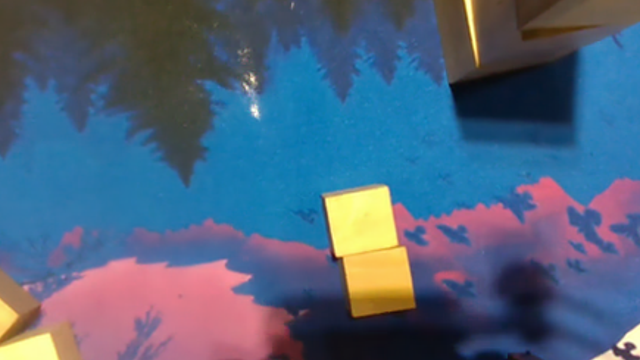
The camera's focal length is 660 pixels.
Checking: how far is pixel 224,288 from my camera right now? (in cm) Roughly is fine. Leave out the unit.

33

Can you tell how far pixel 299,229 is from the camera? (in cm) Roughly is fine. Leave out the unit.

34

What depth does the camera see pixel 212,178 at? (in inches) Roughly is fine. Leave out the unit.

13

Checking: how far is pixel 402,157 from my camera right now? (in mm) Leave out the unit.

340

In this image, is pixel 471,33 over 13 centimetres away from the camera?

yes

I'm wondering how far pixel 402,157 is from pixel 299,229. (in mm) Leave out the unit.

63

